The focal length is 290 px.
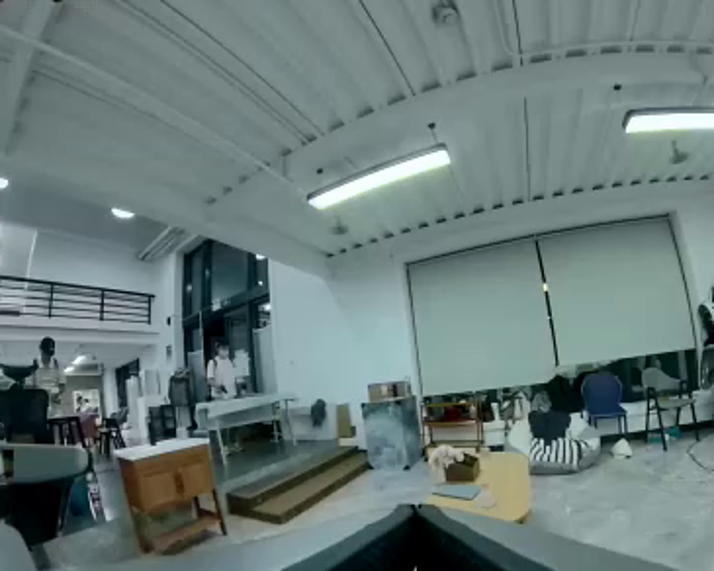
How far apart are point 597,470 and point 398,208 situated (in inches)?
133.58

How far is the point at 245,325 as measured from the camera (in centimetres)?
595.8

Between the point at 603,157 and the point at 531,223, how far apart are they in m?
1.110

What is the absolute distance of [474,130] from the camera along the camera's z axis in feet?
7.392

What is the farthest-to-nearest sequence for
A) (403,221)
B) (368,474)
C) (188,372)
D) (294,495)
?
(188,372) > (403,221) > (368,474) > (294,495)

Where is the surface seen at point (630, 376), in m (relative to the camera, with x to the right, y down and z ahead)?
(3.122, 0.886, 2.363)

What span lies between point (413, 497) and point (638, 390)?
2889 mm

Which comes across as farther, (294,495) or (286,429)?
(286,429)

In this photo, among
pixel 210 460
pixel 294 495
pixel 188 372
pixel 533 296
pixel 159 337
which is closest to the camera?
pixel 210 460

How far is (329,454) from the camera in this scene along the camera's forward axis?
10.624ft

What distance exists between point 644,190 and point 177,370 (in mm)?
9339

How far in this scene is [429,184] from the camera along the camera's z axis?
301.0 cm

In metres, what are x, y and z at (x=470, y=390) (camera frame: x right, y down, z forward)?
(1.412, 1.288, 3.327)

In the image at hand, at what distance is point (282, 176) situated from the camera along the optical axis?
8.041 ft

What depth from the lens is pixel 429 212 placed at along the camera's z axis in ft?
11.578

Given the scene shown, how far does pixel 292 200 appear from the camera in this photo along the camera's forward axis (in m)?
3.128

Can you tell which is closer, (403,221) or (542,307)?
(542,307)

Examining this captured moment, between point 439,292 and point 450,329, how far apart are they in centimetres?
53.4

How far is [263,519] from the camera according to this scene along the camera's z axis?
196.9 centimetres

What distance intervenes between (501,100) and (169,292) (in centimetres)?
817.4

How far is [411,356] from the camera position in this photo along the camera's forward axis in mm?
3678

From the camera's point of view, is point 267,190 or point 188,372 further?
point 188,372

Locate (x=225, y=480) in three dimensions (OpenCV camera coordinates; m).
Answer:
(-1.369, 1.789, 2.416)
